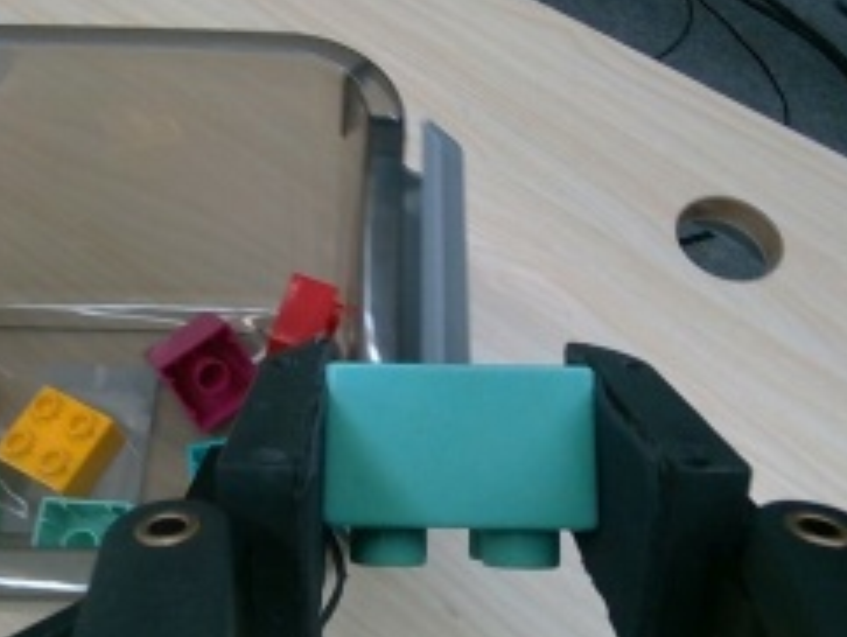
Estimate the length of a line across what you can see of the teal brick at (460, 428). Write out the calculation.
Real size ≈ 1.8 cm
Edge pixels: (460, 365), (460, 526)
Size in the image = 526 − 365 = 161 px
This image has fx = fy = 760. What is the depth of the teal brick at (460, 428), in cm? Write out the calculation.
Depth = focal length × real size / size in the image = 760 × 1.8 / 161 = 8.5 cm
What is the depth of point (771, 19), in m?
1.422
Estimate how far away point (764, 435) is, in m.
0.309
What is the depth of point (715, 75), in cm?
134.5
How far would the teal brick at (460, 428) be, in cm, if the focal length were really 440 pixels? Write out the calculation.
Depth = focal length × real size / size in the image = 440 × 1.8 / 161 = 4.9 cm
